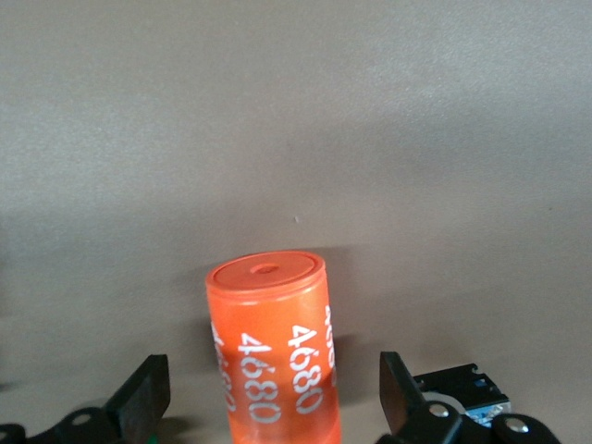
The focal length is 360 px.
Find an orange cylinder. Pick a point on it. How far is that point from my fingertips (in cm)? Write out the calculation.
Where the fingertips would meet: pixel (276, 361), depth ≈ 16.4 cm
Orange cylinder: pixel (268, 298), depth ≈ 12.2 cm
Ahead = object depth - fingertip depth = 12.2 - 16.4 = -4.2 cm
Right of the fingertips ≈ 0.0 cm
Down from the fingertips ≈ -3.8 cm
Total distance = sqrt(ahead^2 + right^2 + down^2) = sqrt((-4.2)^2 + 0.0^2 + (-3.8)^2) = 5.7 cm
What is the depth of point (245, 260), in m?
0.15
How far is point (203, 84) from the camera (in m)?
0.14
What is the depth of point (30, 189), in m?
0.15
